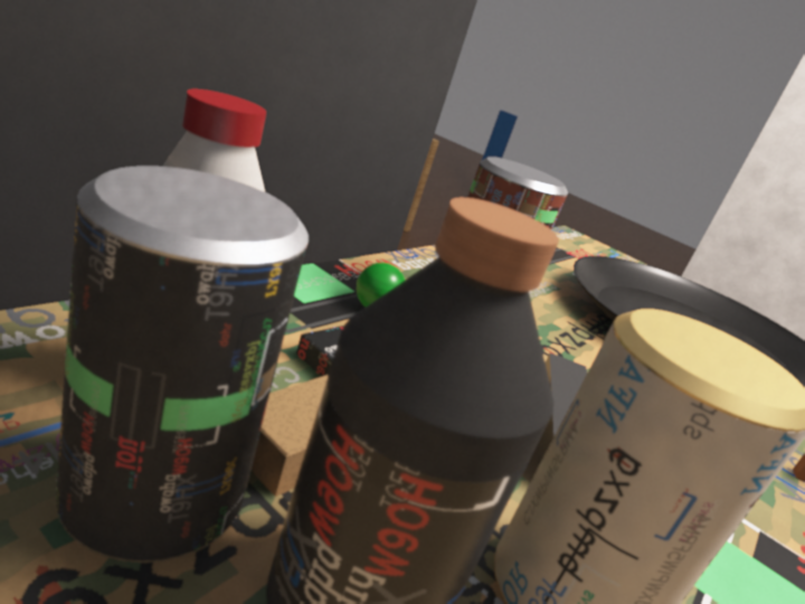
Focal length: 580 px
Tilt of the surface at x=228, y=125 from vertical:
0 deg
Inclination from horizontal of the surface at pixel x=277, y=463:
90 deg
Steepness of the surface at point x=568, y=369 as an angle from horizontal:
0 deg
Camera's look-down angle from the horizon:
24 deg
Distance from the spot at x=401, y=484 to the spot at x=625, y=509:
8.2 cm
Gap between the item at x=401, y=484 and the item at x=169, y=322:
2.0 cm
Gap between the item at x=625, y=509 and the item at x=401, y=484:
2.5 cm
